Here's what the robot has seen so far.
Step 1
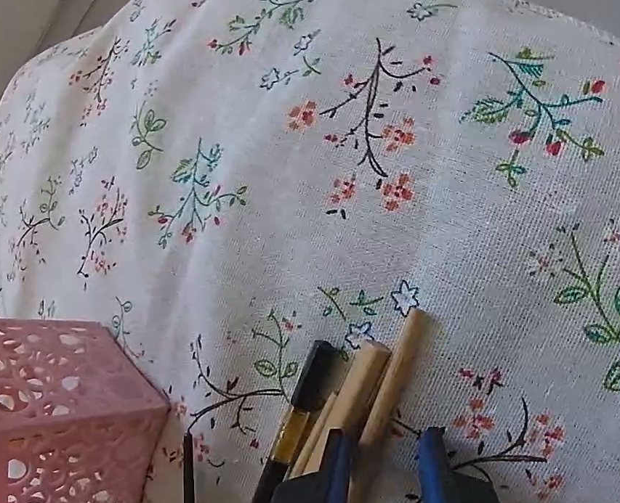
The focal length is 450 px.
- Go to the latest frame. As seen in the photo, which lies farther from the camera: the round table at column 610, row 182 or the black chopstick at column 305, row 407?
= black chopstick
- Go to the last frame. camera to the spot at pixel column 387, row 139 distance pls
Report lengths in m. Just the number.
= 0.135
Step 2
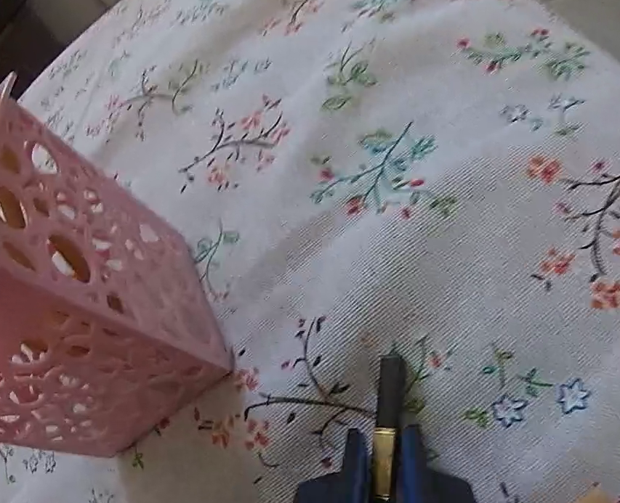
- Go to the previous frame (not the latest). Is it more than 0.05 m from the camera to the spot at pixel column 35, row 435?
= yes
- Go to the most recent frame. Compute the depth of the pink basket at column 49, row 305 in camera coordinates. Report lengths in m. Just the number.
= 0.087
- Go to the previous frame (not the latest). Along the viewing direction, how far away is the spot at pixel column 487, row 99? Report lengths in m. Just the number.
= 0.120
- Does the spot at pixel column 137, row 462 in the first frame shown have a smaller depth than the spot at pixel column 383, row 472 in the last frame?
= no
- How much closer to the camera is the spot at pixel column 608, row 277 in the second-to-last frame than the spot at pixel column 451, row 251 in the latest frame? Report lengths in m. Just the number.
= 0.035
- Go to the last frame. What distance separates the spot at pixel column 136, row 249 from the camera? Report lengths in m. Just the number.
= 0.137
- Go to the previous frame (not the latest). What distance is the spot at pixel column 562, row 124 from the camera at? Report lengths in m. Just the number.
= 0.107
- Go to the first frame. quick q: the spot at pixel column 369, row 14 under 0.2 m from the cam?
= yes
